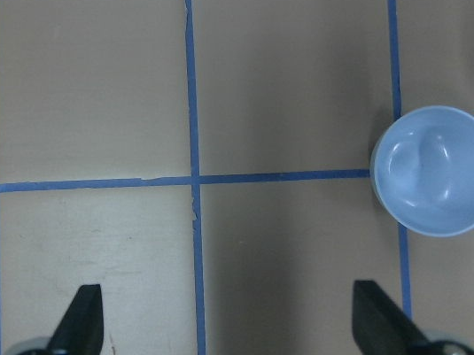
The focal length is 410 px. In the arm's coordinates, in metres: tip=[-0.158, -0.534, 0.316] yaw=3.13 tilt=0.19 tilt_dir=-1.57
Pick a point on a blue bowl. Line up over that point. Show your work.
Blue bowl: at (422, 169)
Going straight down, the gripper lands at: (207, 214)
Error right in the image ~ 0.252 m
Error up in the image ~ 0.048 m
Image right, in the arm's axes = (cos(yaw), sin(yaw)) = (cos(3.13), sin(3.13)) = (-1.000, 0.012)
Image up, in the arm's axes = (-sin(yaw), cos(yaw)) = (-0.012, -1.000)
Move = error right * image right + error up * image up = 0.252 * (-1.000, 0.012) + 0.048 * (-0.012, -1.000) = (-0.253, -0.045) m
Target = tip + move = (-0.158, -0.534) + (-0.253, -0.045) = (-0.411, -0.579) m
Length of the move = sqrt((-0.253)**2 + (-0.045)**2) = 0.257 m
Lined up to begin with (within 0.02 m)? 0.257 >= 0.02, so no
